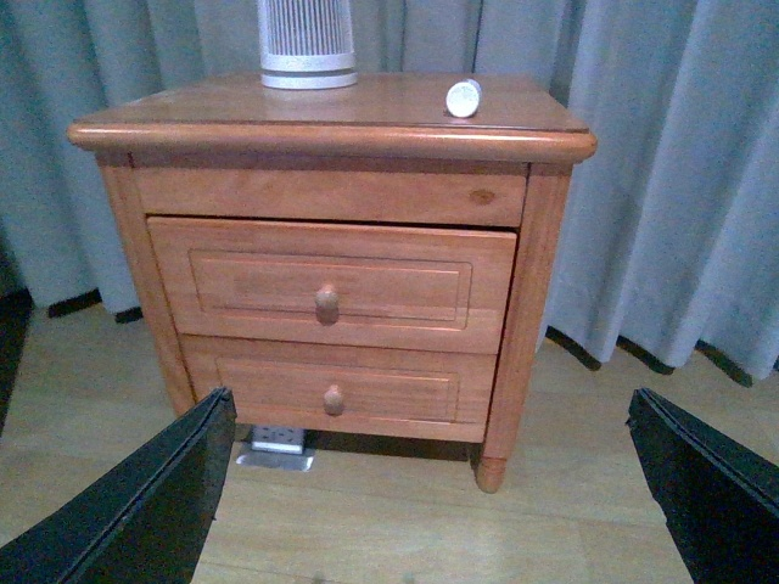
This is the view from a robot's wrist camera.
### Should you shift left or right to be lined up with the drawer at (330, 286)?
Left.

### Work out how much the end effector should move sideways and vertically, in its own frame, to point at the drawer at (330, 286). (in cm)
Left: 7.1 cm / down: 17.5 cm.

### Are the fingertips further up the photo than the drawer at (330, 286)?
No.

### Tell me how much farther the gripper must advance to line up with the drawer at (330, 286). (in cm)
37.1 cm.

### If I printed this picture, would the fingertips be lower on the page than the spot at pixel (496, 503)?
No.

